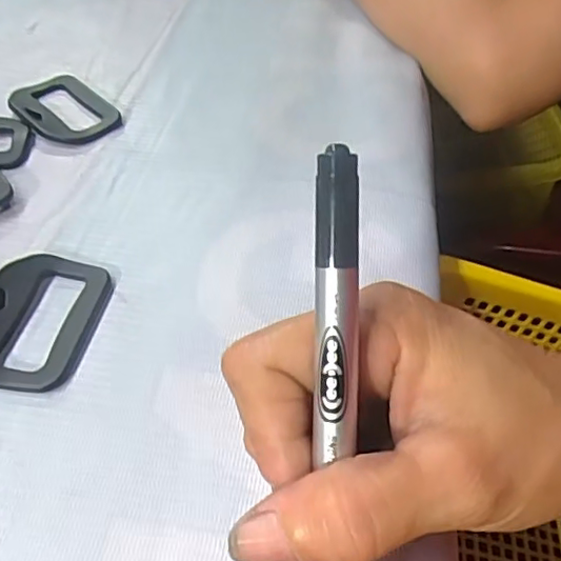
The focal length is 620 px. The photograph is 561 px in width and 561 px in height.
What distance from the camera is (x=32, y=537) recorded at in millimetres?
186

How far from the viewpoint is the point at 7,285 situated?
243 millimetres

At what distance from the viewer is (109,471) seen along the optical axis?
201 millimetres

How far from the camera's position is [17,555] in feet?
0.599

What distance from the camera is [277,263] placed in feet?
0.867

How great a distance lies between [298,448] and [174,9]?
35.0 cm

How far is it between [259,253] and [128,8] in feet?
0.804

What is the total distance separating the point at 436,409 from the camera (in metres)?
0.151

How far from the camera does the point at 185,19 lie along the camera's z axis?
0.402 metres

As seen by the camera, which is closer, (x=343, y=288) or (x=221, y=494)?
(x=343, y=288)

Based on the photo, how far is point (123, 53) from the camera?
381 mm

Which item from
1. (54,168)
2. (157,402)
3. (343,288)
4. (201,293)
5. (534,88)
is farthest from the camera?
(534,88)

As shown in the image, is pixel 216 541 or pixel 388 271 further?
pixel 388 271

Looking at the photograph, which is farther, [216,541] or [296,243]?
[296,243]

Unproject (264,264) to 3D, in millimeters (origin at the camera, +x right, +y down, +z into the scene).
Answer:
(-7, -7, 263)

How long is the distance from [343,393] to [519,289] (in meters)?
0.204

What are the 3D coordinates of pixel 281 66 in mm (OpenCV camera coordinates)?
(1, -129, 376)

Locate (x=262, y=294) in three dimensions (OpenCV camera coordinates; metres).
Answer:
(-0.007, 0.006, 0.252)

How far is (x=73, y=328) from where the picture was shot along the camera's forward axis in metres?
0.238

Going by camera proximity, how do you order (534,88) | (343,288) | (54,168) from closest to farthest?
(343,288)
(54,168)
(534,88)

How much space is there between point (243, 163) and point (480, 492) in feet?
0.690

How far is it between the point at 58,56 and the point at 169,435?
0.263m

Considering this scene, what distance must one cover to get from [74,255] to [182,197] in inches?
2.21
